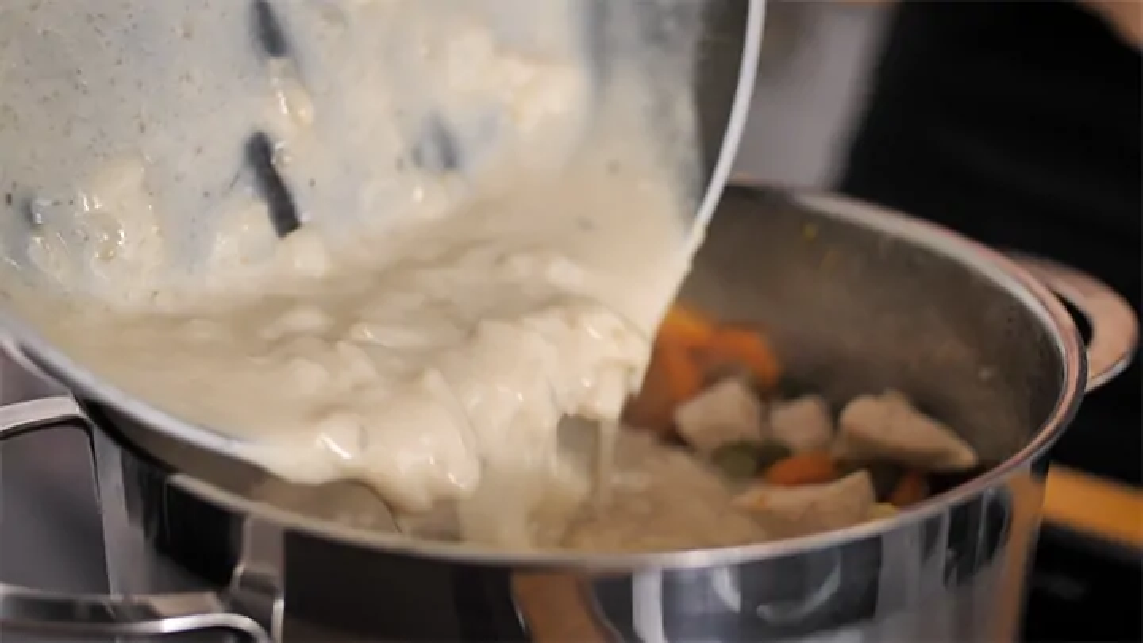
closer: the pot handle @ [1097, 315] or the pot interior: the pot handle
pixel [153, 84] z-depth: 0.487 m
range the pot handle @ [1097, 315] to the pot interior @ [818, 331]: 0.100 m
